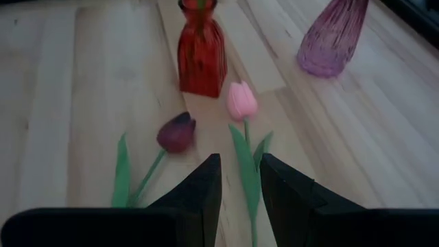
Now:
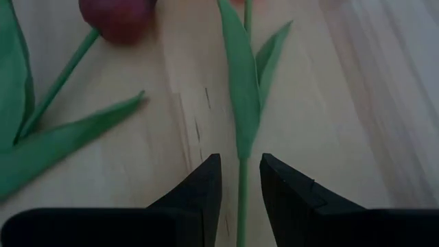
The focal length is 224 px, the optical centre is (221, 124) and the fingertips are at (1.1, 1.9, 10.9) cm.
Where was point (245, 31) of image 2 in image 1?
[246, 142]
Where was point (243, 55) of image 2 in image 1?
[246, 154]
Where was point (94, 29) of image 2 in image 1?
[163, 148]
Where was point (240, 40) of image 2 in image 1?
[243, 147]
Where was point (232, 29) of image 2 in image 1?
[239, 141]
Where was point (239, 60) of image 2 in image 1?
[244, 157]
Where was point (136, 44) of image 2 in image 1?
[184, 152]
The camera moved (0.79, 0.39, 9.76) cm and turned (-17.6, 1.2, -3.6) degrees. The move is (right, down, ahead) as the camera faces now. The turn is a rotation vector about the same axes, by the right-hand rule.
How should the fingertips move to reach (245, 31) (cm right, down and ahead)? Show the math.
Same point in image 1: (246, 142)
Lens distortion: small
Without the rotation = (246, 142) rotated by (17.6, -1.2, 3.6) degrees = (243, 74)
Parallax in y = 74 - 31 = 43 px
Pixels from centre = 74 - 124 = -50 px
Depth = (focal length × move down - pixels from centre × move ahead) / parallax = (224 × 0.39 - (-50) × 9.76) / 43 = (87.36 - (-488)) / 43 = 575.36 / 43 = 13.4 cm
Right of the camera = (x - centre x) × depth / focal length = (245 - 221) × 13.4 / 224 = 1.4 cm
Down from the camera = (y - centre y) × depth / focal length = (31 - 124) × 13.4 / 224 = -5.6 cm
Offset = (right, down, depth) - fingertips = (1.4, -5.6, 13.4) - (1.1, 1.9, 10.9) = (0.3, -7.5, 2.5) cm
Between the fingers? no
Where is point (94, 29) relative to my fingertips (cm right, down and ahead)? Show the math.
Same point in image 1: (163, 148)
Lens distortion: small
Without the rotation = (163, 148) rotated by (17.6, -1.2, 3.6) degrees = (158, 74)
Parallax in x = 158 - 94 = 64 px
Pixels from centre = 158 - 221 = -63 px
Depth = (focal length × move right - pixels from centre × move ahead) / parallax = (224 × 0.79 - (-63) × 9.76) / 64 = (176.96 - (-614.88)) / 64 = 791.84 / 64 = 12.4 cm
Right of the camera ≈ -7.1 cm
Down from the camera ≈ -5.4 cm
Offset = (right, down, depth) - fingertips = (-7.1, -5.4, 12.4) - (1.1, 1.9, 10.9) = (-8.2, -7.3, 1.5) cm
Between the fingers? no
